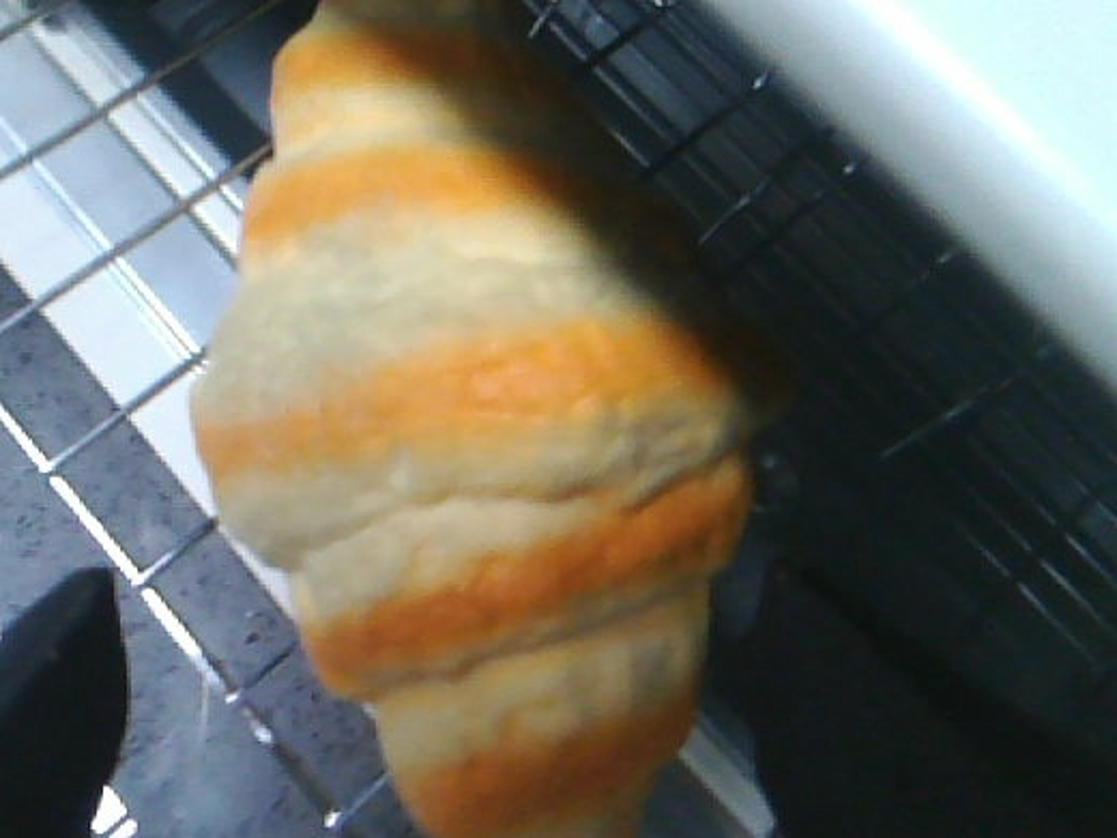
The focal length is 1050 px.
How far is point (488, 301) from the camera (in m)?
0.134
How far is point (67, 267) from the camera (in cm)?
22.0
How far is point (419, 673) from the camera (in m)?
0.133
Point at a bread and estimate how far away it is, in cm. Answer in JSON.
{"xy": [482, 400], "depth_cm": 12.9}
